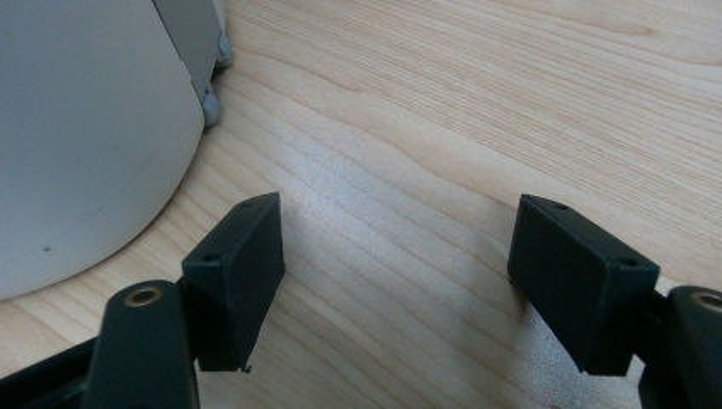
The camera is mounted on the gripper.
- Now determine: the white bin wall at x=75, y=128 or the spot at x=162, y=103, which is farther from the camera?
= spot at x=162, y=103
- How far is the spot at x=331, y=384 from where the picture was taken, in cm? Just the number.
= 9.2
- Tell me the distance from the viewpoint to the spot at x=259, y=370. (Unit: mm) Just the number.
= 94
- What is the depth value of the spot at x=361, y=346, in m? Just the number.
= 0.096
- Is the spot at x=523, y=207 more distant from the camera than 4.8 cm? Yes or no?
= yes
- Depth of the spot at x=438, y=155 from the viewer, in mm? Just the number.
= 126
